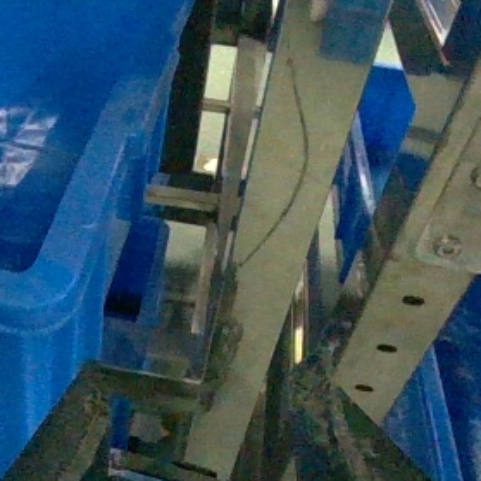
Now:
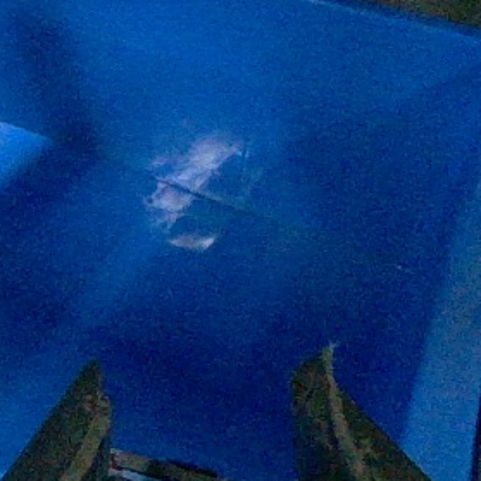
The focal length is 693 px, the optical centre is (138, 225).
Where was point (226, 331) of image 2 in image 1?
[8, 231]
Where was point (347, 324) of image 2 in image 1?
hidden
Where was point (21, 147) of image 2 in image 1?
out of view
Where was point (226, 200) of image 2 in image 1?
out of view
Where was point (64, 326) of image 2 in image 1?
out of view
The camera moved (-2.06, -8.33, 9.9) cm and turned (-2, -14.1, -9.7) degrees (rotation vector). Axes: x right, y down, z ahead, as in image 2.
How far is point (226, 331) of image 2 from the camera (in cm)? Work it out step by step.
In image 1: (8, 231)
Lens distortion: small
Without the rotation = (8, 231) rotated by (2, 14.1, 9.7) degrees = (182, 200)
Disparity in y = 200 - 331 = -131 px
Pixels from centre = 200 - 225 = -25 px
Depth = (focal length * move down - pixels from centre * move ahead) / disparity = (693 * (-8.33) - (-25) * 9.9) / (-131) = (-5772.69 - (-247.5)) / (-131) = -5525.19 / (-131) = 42.2 cm
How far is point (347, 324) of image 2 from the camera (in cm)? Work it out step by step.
In image 1: hidden, so can't triangulate
Depth ~ 42.2 cm
